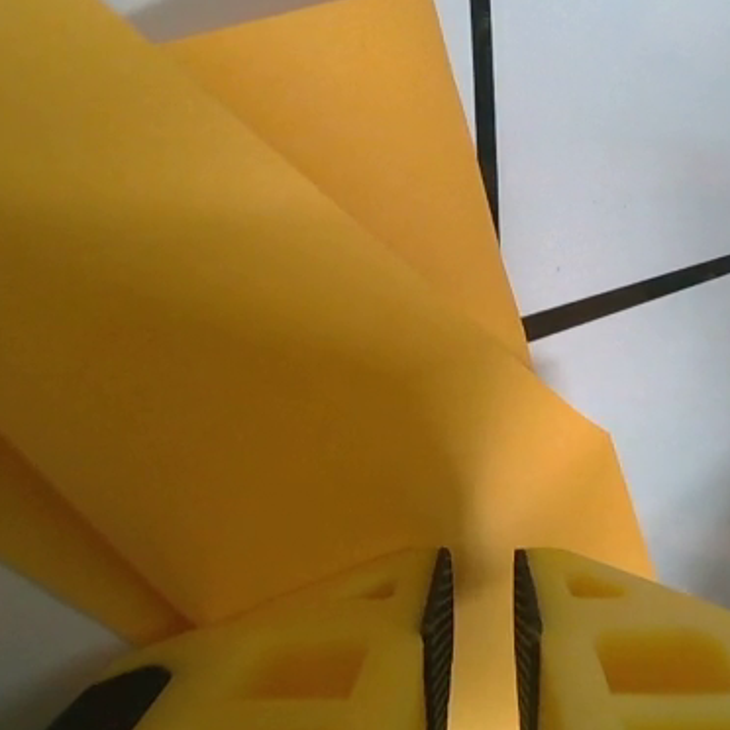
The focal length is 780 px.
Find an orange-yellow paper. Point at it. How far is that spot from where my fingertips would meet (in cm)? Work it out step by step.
Where the fingertips would meet: pixel (482, 581), depth ≈ 9.4 cm
Orange-yellow paper: pixel (263, 411), depth ≈ 7.6 cm
Forward = object depth − fingertip depth = 7.6 − 9.4 = -1.8 cm
Right of the fingertips ≈ -2.2 cm
Down from the fingertips ≈ -2.3 cm
Straight-line distance = √(forward² + right² + down²) = √((-1.8)² + (-2.2)² + (-2.3)²) = 3.7 cm
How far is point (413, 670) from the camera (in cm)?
6.4
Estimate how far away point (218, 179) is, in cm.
7.1
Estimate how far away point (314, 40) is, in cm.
7.8
